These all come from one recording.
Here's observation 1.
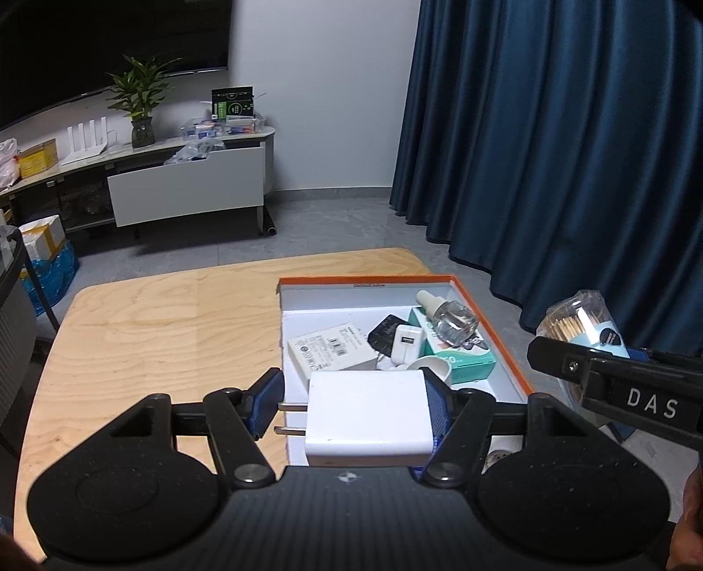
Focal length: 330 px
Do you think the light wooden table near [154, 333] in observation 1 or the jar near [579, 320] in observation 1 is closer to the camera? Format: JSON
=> {"result": "jar"}
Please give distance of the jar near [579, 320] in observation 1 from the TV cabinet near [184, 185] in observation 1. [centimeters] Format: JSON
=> {"result_cm": 119}
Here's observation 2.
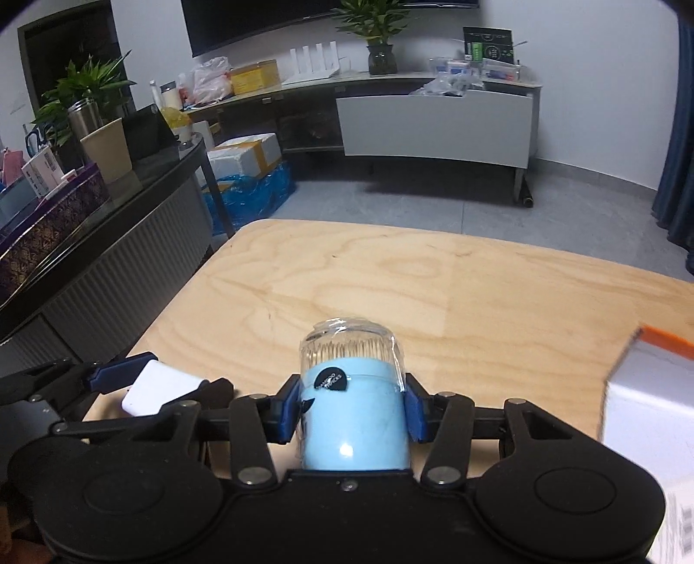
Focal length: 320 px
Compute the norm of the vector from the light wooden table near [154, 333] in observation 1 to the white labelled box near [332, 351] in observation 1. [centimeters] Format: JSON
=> {"result_cm": 22}
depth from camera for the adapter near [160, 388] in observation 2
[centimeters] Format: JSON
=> {"result_cm": 15}
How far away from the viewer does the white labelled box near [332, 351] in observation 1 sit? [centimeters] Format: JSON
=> {"result_cm": 32}
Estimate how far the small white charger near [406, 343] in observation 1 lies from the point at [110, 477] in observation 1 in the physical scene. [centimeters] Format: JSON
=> {"result_cm": 28}
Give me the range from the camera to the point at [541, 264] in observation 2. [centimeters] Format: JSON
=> {"result_cm": 22}
